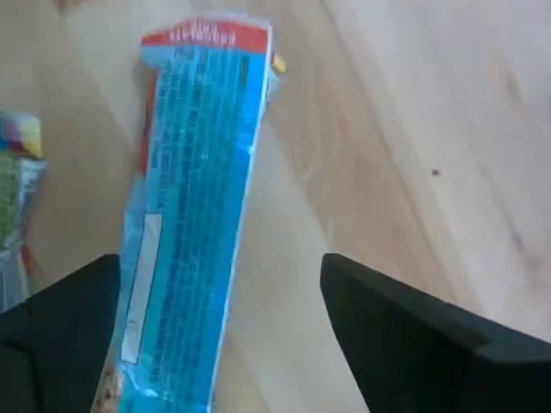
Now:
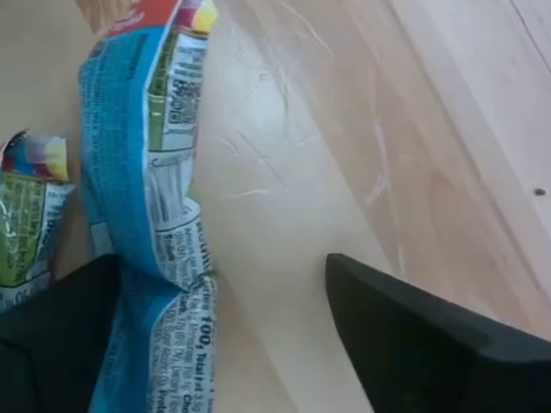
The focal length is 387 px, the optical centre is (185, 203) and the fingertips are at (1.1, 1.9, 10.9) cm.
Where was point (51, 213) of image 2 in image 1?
[27, 186]
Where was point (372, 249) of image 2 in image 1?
[308, 218]
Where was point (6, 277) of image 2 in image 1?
out of view
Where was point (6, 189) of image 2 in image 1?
out of view
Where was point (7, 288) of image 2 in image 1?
out of view
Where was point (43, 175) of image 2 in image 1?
[18, 151]
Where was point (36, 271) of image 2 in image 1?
[12, 239]
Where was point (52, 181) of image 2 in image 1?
[27, 157]
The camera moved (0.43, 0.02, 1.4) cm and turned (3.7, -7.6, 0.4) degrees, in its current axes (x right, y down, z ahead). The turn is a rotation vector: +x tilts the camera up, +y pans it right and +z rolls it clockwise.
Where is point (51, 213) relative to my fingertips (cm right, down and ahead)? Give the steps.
Match in image 1: (27, 186)
Lens distortion: small
Corrected for the turn = (27, 186) rotated by (-3.7, 7.6, -0.4) degrees = (84, 212)
Shift in x = 84 - 51 = 33 px
Pixels from centre = 84 - 185 = -101 px
Depth = (focal length · move right - pixels from centre · move ahead) / shift = (387 · 0.43 - (-101) · 1.4) / 33 = (166.41 - (-141.4)) / 33 = 307.81 / 33 = 9.3 cm
Right of the camera = (x - centre x) · depth / focal length = (51 - 185) · 9.3 / 387 = -3.2 cm
Down from the camera = (y - centre y) · depth / focal length = (213 - 203) · 9.3 / 387 = 0.2 cm
Offset = (right, down, depth) - fingertips = (-3.2, 0.2, 9.3) - (1.1, 1.9, 10.9) = (-4.3, -1.7, -1.6) cm
Between the fingers? no
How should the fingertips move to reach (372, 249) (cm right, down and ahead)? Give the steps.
Match in image 1: (308, 218)
Lens distortion: small
Corrected for the turn = (308, 218) rotated by (-3.7, 7.6, -0.4) degrees = (368, 244)
Shift in y = 244 - 249 = -5 px, too small to triangulate
Estimated depth ≈ 11.4 cm
Right of the camera = (x - centre x) · depth / focal length = (372 - 185) · 11.4 / 387 = 5.5 cm
Down from the camera = (y - centre y) · depth / focal length = (249 - 203) · 11.4 / 387 = 1.4 cm
Offset = (right, down, depth) - fingertips = (5.5, 1.4, 11.4) - (1.1, 1.9, 10.9) = (4.4, -0.5, 0.5) cm
Between the fingers? maybe
